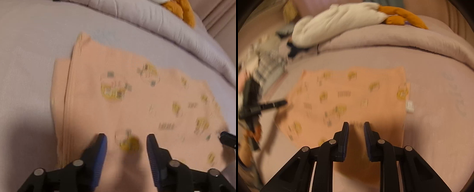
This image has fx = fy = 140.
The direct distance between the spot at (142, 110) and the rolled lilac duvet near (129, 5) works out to 31 centimetres.
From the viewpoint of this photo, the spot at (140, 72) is 22 centimetres away.
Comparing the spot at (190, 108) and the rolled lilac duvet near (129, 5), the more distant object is the rolled lilac duvet near (129, 5).
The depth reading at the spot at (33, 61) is 17 centimetres.
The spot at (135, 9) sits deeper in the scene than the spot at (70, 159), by 22 centimetres.
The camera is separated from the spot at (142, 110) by 18 centimetres.
